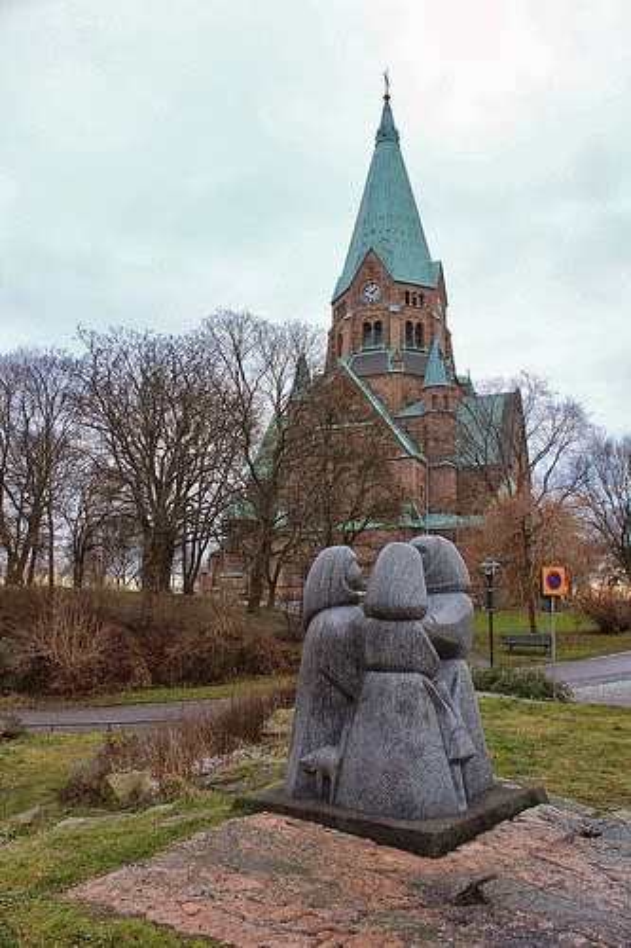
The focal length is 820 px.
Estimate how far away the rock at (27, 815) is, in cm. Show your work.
Edge pixels: (8, 824), (42, 809)
Real span ≈ 37.8 cm
Apparent span = √((42 − 8)² + (824 − 809)²) = 37 px
Distance = focal length × real span ÷ apparent span = 820 × 37.8 ÷ 37 = 837.7 cm
